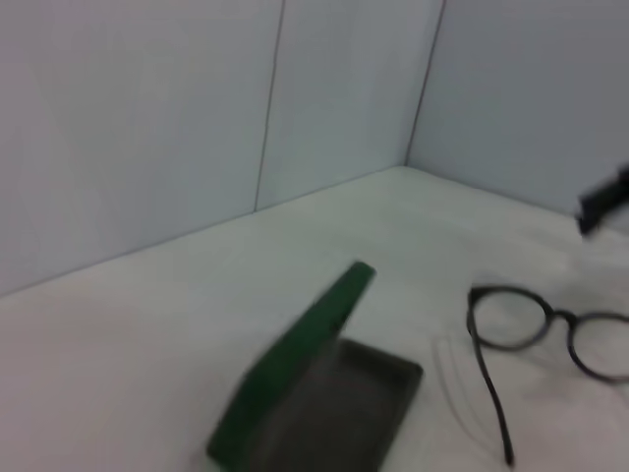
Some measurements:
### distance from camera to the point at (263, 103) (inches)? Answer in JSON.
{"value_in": 23.6}

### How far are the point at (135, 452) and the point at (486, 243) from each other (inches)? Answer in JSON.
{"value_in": 19.3}

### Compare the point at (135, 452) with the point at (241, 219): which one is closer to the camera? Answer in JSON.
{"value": "point at (135, 452)"}

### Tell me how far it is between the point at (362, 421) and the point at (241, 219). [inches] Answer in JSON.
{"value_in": 12.8}

